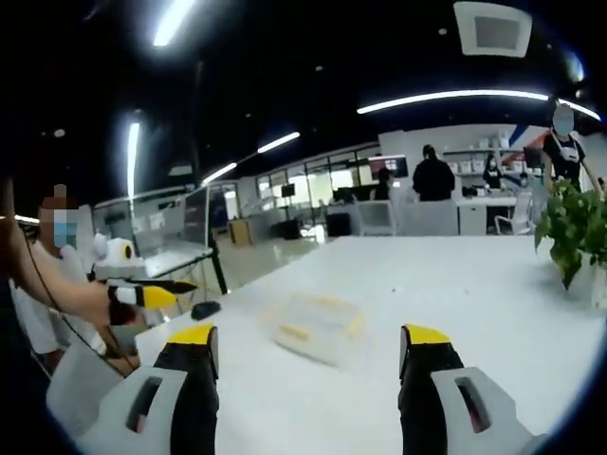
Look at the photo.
pixel column 177, row 148 camera depth	3.49 meters
more distant: the yellow latches seen at column 295, row 332 or pixel column 174, row 263	pixel column 174, row 263
pixel column 196, row 366 range from camera	0.06 meters
pixel column 393, row 130 vs pixel column 266, row 363 nearer	pixel column 266, row 363
straight-line distance the yellow latches seen at column 295, row 332 to pixel column 150, row 165	5.32 meters
